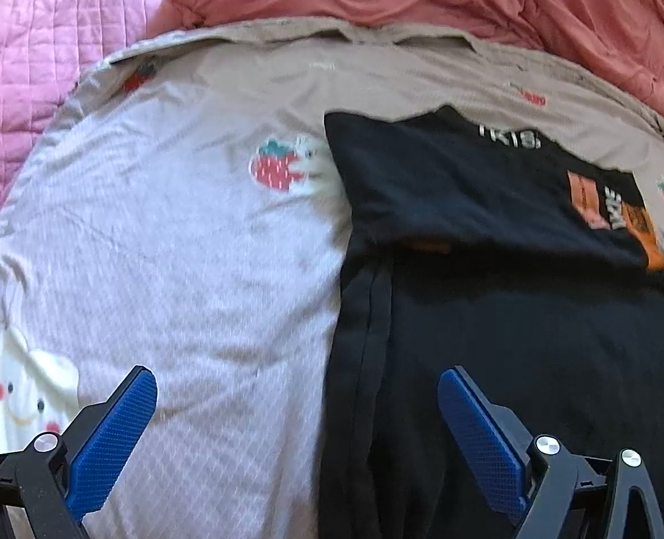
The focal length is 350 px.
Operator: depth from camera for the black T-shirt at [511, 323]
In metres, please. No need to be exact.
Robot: around 0.20 metres
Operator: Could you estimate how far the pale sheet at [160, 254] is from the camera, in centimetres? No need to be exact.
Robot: around 23 centimetres
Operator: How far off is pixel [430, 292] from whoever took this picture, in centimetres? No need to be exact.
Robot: around 21 centimetres
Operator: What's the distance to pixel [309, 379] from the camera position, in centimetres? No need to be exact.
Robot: around 18 centimetres
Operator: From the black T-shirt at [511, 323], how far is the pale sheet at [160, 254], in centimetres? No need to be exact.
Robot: around 25 centimetres
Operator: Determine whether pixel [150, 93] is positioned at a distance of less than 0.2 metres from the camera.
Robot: no
